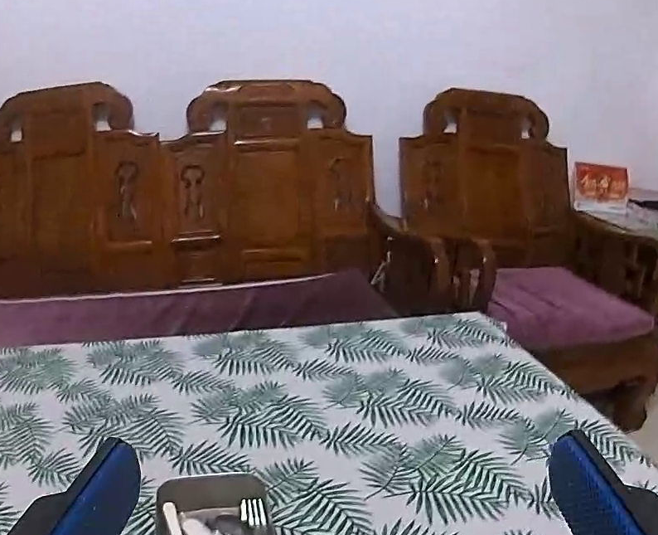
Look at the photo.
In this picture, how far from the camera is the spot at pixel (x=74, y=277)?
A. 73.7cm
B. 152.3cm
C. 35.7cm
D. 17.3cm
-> B
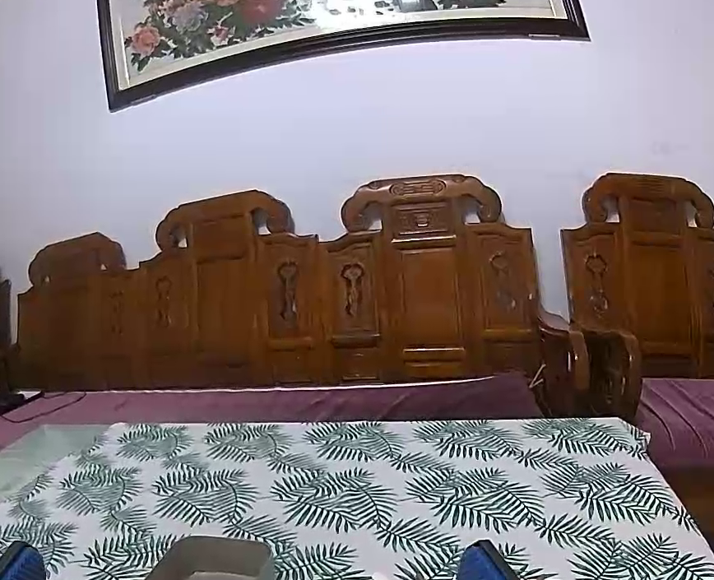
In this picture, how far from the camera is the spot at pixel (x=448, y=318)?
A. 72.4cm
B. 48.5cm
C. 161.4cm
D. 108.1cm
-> C
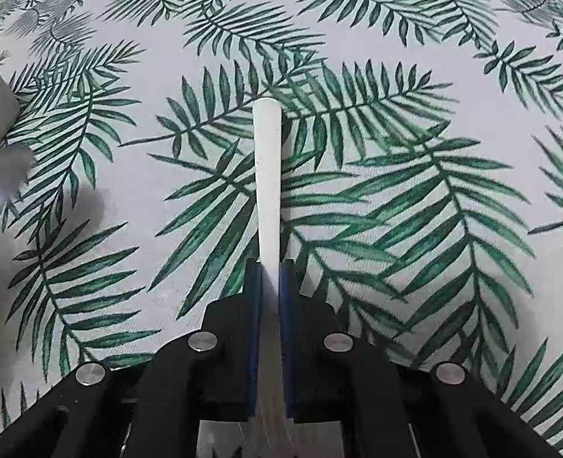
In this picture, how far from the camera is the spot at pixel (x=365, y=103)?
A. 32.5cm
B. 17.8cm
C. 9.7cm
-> B
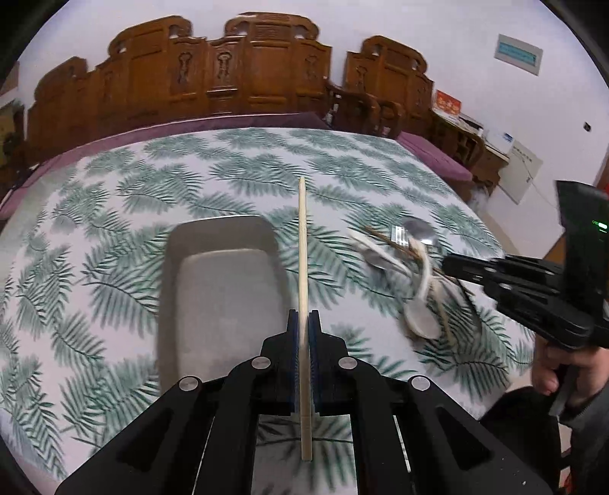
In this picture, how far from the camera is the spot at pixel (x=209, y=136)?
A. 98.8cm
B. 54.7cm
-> B
